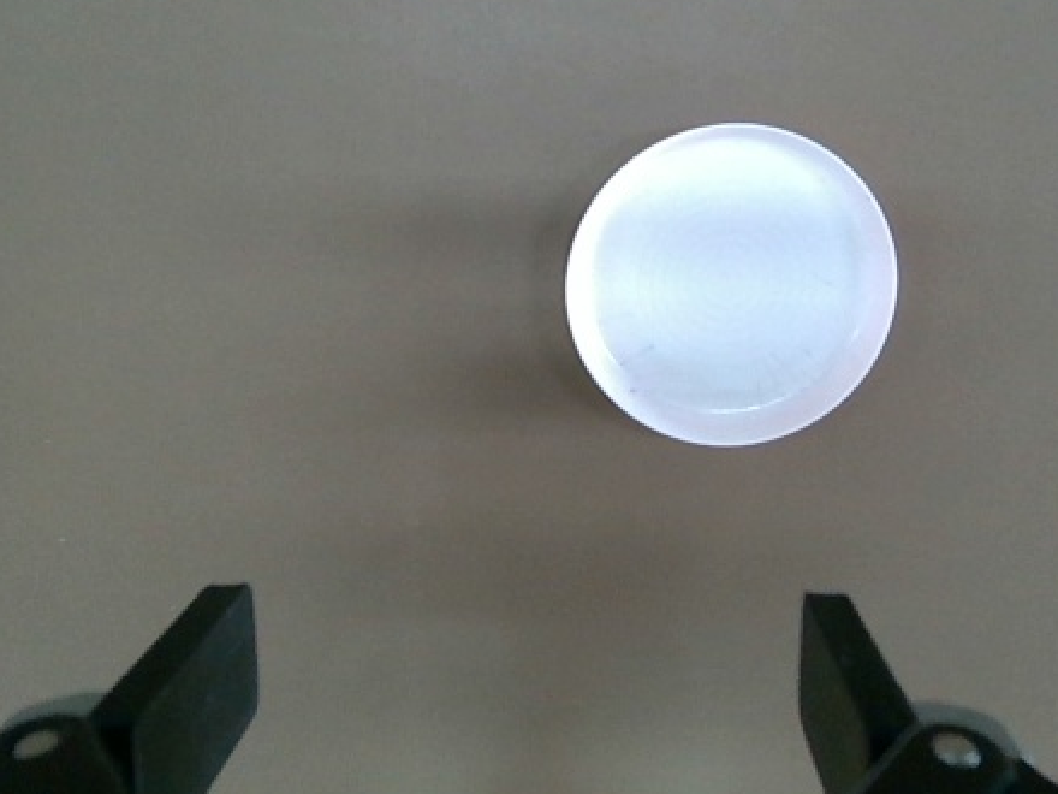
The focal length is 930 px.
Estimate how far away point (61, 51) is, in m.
0.50
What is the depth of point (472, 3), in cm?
50.1
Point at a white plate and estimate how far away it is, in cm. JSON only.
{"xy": [732, 253], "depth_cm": 52.7}
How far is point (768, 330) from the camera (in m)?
0.54
